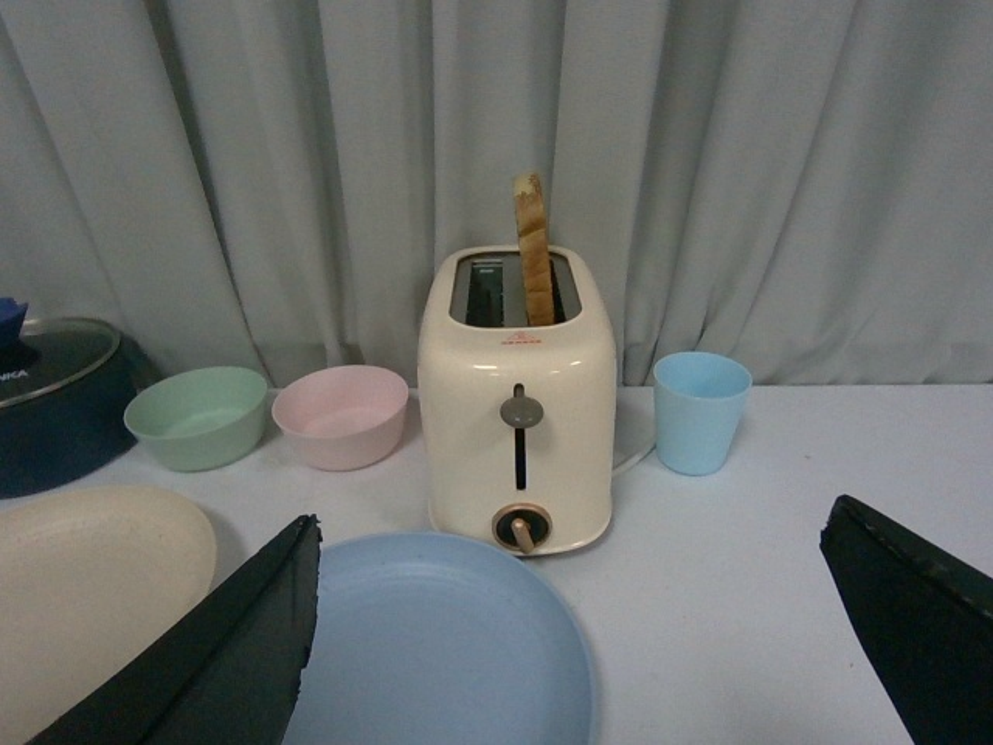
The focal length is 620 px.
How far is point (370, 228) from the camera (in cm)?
52.1
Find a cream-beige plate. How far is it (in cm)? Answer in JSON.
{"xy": [104, 565], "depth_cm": 43.7}
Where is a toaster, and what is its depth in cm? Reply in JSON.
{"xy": [518, 396], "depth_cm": 35.8}
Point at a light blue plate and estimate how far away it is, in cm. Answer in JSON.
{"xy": [446, 644], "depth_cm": 37.6}
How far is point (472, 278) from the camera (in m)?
0.49
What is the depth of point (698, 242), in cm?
53.3
